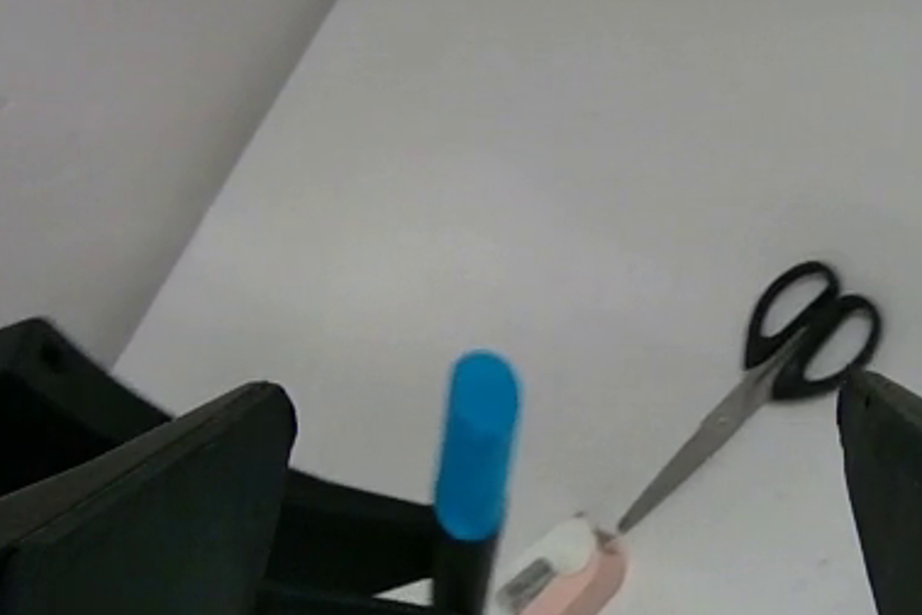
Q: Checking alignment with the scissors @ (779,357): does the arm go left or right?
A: right
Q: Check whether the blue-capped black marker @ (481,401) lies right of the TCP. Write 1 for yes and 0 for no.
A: 0
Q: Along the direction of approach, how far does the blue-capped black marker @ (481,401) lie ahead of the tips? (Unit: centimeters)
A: 2.8 cm
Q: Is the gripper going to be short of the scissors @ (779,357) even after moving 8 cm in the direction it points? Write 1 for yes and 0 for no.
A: 1
